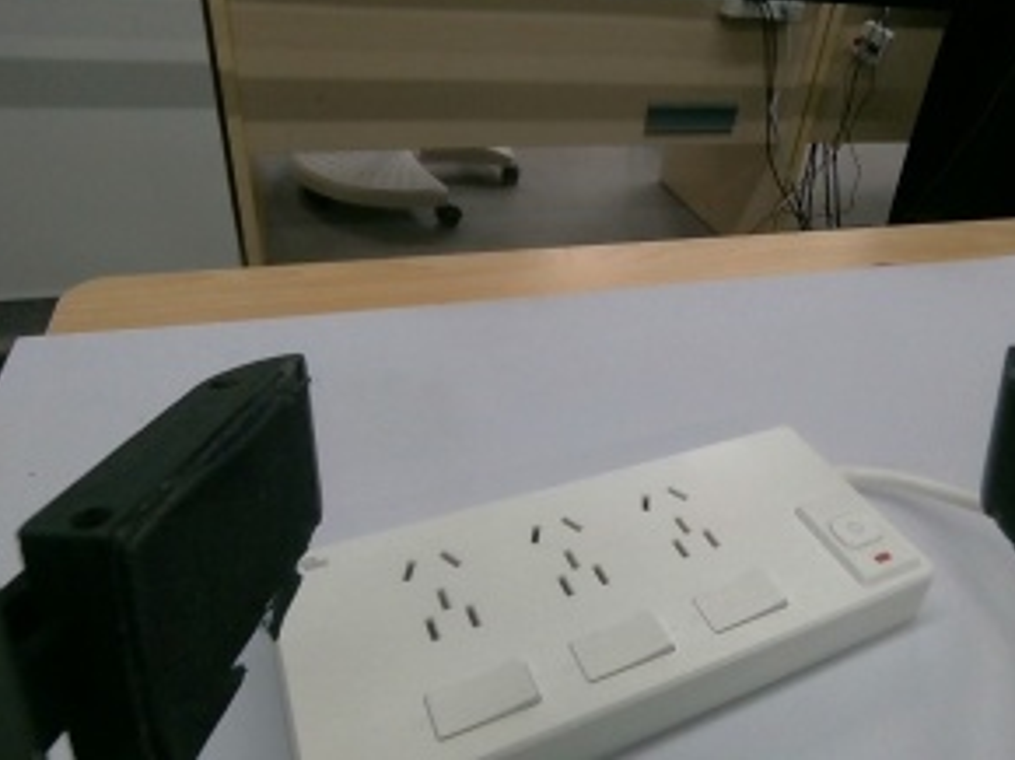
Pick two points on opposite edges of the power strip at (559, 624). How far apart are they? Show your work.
Actual span ≈ 21.0 cm
Edges: (289, 696), (898, 536)
Span in the image = √((898 − 289)² + (696 − 536)²) = 630 px
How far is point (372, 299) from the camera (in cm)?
45.9
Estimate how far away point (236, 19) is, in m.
1.23
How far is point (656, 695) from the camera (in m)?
0.22
